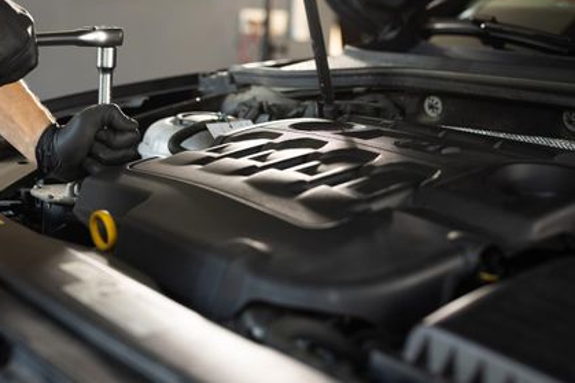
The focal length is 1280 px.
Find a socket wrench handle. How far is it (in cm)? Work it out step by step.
Location: (84, 37)
Edge pixels: (37, 39), (124, 36)
Span in pixels = sqrt((124 - 37)**2 + (39 - 36)**2) = 87 px
Actual span ~ 11.8 cm
Depth = focal length * actual span / span in pixels = 1280 * 11.8 / 87 = 173.6 cm
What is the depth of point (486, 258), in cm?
135.8
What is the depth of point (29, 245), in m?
1.475
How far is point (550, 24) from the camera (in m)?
2.013
